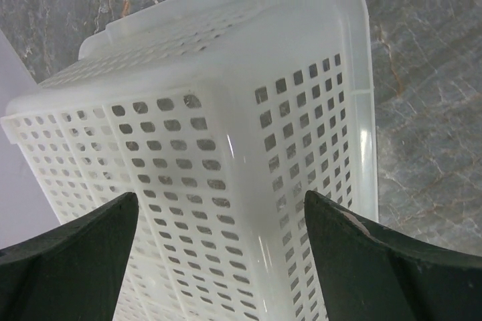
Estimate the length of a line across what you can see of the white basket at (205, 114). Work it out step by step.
Real span ≈ 24.0 cm
Opposite edges: (27, 160), (375, 160)
Span in pixels = 375 - 27 = 348 px
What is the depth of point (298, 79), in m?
0.135
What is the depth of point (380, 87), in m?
0.169
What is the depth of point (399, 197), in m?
0.191
